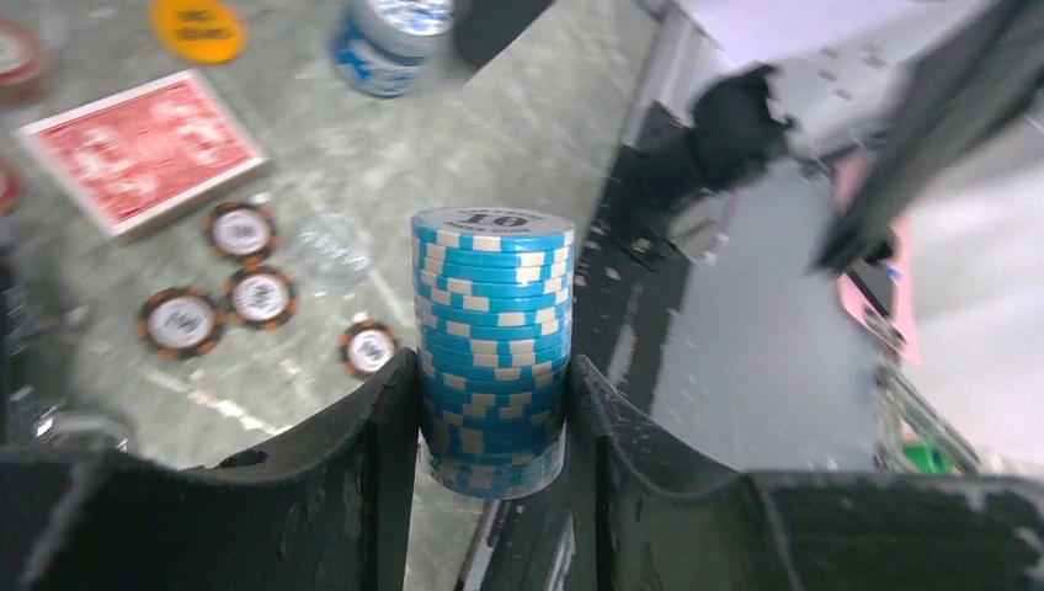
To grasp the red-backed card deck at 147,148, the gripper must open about 9.2 cm.
